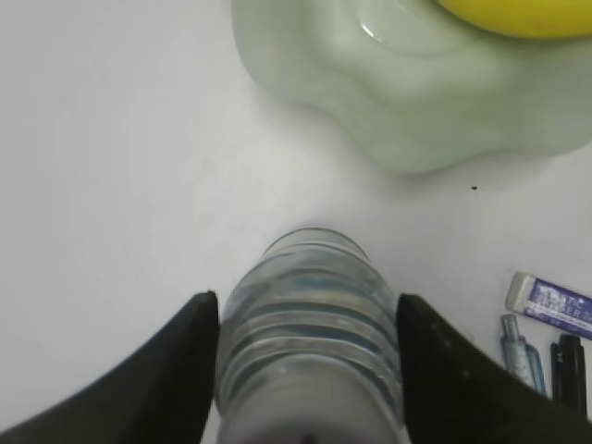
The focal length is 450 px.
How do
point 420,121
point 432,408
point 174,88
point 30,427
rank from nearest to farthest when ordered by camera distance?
point 30,427, point 432,408, point 420,121, point 174,88

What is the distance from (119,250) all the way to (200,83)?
0.100 m

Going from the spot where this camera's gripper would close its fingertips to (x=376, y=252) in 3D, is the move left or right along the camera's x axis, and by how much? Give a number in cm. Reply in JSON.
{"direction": "right", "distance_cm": 4.1}

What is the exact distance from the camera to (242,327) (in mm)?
113

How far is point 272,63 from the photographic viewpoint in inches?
8.16

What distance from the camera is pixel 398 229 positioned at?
0.243 metres

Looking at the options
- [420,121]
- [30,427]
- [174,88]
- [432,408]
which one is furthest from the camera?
[174,88]

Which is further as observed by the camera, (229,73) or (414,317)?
(229,73)

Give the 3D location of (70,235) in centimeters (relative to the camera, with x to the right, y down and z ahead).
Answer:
(-12.3, 1.6, 24.9)

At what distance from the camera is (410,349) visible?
0.104 metres

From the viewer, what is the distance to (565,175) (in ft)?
0.789

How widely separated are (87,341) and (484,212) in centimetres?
22.4

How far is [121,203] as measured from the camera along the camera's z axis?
248mm

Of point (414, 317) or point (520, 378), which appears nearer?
point (414, 317)

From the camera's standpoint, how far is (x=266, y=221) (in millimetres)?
246

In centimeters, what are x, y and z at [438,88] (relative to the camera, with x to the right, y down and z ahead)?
(7.5, -6.2, 24.0)

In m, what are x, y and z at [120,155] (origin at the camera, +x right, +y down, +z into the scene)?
(-0.095, -0.027, 0.248)

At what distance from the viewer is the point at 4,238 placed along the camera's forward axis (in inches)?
9.87

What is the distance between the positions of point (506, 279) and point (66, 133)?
248 mm

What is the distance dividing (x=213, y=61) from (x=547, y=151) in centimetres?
16.8

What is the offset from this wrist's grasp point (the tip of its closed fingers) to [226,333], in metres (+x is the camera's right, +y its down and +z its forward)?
(-0.021, -0.003, -0.004)

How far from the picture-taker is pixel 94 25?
248 mm

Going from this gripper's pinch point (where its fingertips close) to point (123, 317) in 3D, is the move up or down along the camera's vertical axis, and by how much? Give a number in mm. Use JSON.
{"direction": "down", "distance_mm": 25}

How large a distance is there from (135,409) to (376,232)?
0.616ft

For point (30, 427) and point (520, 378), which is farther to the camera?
point (520, 378)

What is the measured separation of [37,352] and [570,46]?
314mm

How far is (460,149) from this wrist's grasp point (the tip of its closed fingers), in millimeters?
121
